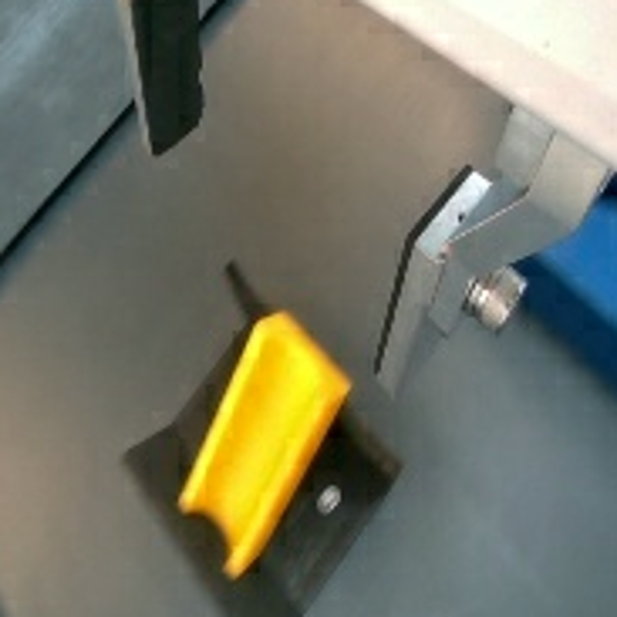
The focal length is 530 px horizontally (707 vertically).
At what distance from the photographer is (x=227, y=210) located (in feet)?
1.231

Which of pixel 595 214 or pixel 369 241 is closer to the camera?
pixel 595 214

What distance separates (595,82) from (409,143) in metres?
0.314

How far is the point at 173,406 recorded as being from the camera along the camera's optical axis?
1.120 ft

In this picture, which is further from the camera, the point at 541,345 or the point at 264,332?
the point at 541,345

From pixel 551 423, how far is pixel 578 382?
25mm

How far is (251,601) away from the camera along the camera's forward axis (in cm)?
28.4

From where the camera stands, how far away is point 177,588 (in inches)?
12.28

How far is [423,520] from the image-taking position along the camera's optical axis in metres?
0.313

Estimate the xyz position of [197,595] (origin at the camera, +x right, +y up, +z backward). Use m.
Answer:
(-0.068, -0.131, -0.310)

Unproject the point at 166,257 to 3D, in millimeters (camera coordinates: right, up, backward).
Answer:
(-102, 27, -369)

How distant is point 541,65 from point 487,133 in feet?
1.046

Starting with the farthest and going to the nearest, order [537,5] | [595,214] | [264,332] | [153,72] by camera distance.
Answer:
[595,214]
[264,332]
[153,72]
[537,5]

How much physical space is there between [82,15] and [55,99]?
0.050 metres

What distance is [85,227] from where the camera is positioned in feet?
1.248

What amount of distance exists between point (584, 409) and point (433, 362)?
0.087 m

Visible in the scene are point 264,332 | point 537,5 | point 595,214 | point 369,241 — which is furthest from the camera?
point 369,241

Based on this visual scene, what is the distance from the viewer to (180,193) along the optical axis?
1.251ft

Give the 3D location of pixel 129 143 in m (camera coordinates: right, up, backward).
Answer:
(-0.138, 0.096, -0.396)

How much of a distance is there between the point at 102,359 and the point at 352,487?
0.181 meters

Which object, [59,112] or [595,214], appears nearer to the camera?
[595,214]

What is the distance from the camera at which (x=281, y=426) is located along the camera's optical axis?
27.5 centimetres

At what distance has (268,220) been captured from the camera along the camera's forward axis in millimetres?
370
